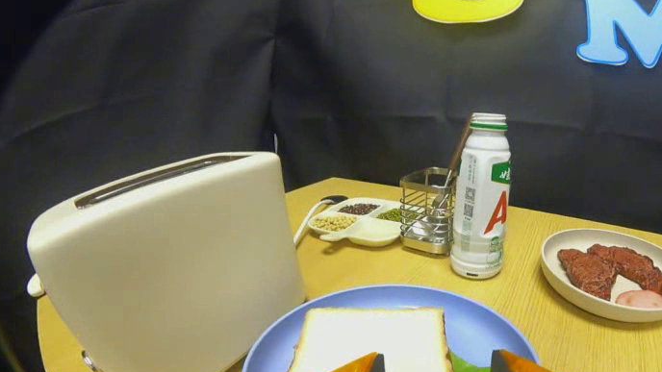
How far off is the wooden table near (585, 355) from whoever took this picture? around 15.6 cm
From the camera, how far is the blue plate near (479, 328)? around 20.3 cm
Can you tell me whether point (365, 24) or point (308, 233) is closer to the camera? point (308, 233)
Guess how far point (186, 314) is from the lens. around 17.6 cm
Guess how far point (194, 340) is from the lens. around 17.8 cm
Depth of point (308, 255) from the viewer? around 41.3 cm
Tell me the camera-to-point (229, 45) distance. around 79.8 cm
